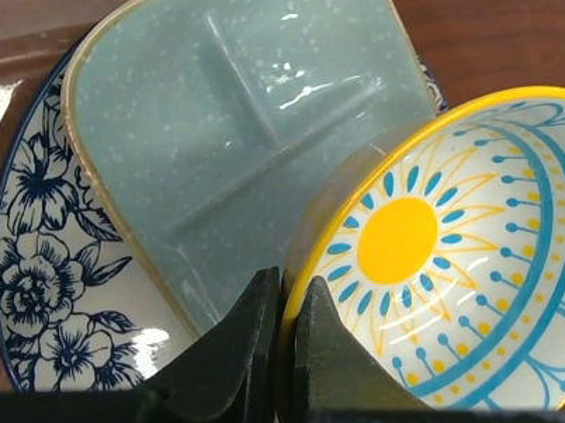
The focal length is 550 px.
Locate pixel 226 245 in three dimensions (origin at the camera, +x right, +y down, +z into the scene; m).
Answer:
(-0.020, 0.012, 0.206)

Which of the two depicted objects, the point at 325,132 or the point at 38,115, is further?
the point at 325,132

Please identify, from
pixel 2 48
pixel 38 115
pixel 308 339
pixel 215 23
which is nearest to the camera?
pixel 308 339

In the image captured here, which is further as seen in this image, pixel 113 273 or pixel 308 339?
pixel 113 273

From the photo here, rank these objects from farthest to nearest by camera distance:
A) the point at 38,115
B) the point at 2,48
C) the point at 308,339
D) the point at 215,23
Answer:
the point at 2,48 → the point at 215,23 → the point at 38,115 → the point at 308,339

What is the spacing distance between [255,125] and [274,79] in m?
0.02

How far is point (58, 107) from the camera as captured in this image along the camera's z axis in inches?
6.93

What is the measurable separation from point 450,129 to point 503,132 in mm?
16

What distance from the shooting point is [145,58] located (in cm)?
17.8

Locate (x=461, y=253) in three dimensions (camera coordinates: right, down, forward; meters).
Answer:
(0.062, 0.015, 0.186)

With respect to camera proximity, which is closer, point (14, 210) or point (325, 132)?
point (14, 210)

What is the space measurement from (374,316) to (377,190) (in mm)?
46

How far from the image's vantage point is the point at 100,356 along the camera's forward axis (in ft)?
0.65

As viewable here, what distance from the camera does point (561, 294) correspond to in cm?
17.6

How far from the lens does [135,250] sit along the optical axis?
0.18 meters

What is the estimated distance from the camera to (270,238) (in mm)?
216

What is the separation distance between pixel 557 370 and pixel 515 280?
0.103ft

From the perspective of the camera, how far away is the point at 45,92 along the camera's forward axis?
17.0 cm

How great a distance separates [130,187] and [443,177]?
10.1 cm

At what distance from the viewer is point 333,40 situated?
0.21 m

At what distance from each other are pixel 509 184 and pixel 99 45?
0.14 metres

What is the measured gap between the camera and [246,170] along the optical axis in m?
0.21

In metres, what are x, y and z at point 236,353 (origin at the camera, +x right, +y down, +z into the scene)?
(-0.007, 0.023, 0.089)
